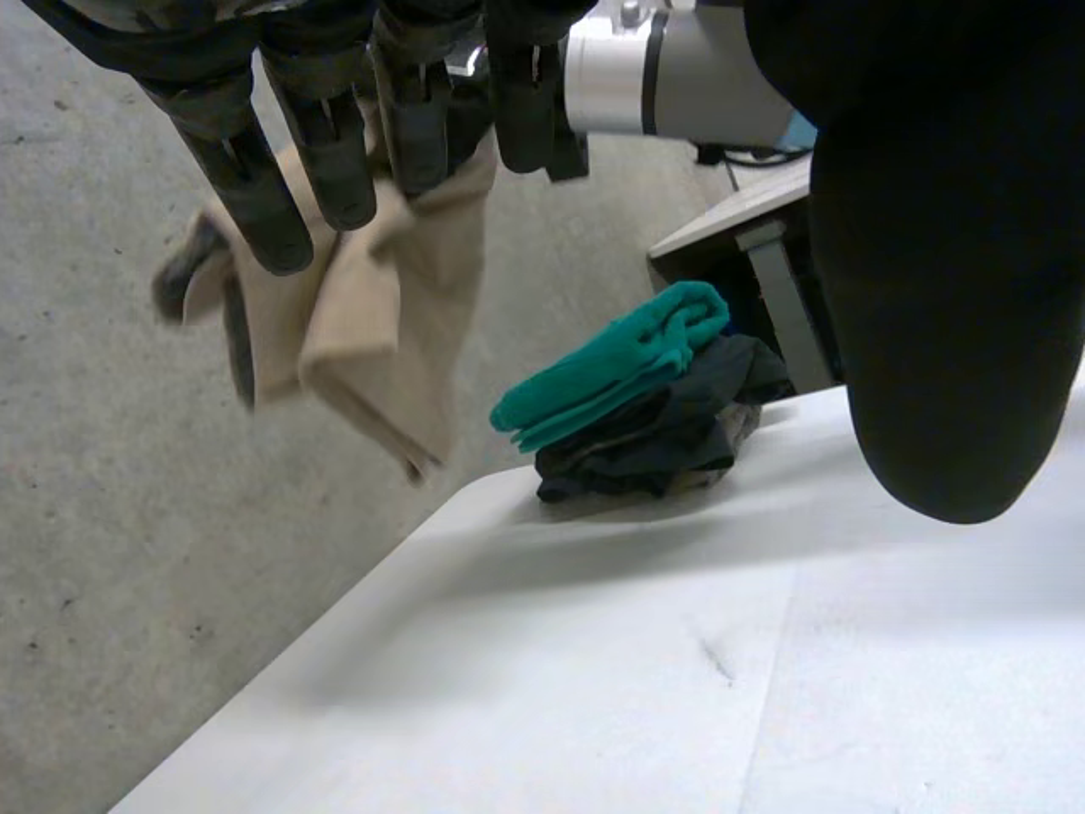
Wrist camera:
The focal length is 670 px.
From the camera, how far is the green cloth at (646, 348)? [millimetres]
575 millimetres
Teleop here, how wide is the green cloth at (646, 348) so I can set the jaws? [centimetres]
6.2 centimetres
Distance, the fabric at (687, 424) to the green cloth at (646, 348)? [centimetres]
7.6 centimetres
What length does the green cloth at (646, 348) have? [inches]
9.6 inches
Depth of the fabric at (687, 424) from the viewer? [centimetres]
58.2 centimetres
